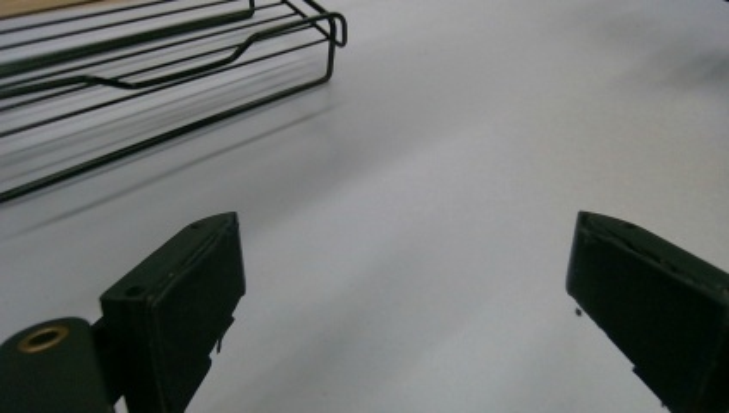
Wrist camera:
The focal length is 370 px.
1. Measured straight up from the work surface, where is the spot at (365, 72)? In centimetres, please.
0.0
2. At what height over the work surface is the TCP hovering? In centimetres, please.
6.2
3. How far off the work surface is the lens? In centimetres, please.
15.4
